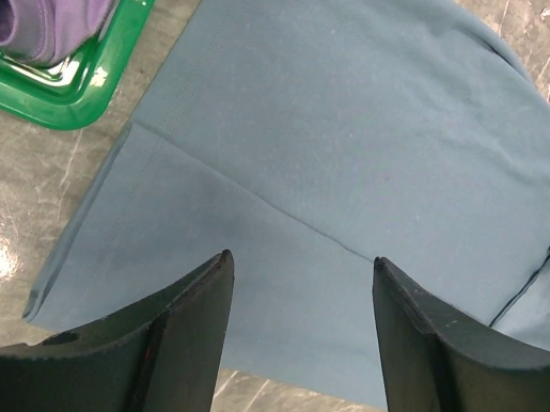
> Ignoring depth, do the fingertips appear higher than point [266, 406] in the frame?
yes
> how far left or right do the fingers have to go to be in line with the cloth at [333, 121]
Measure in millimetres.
right by 14 millimetres
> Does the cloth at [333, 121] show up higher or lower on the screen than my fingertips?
higher
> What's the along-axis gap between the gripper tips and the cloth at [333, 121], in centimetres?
around 16.5 centimetres
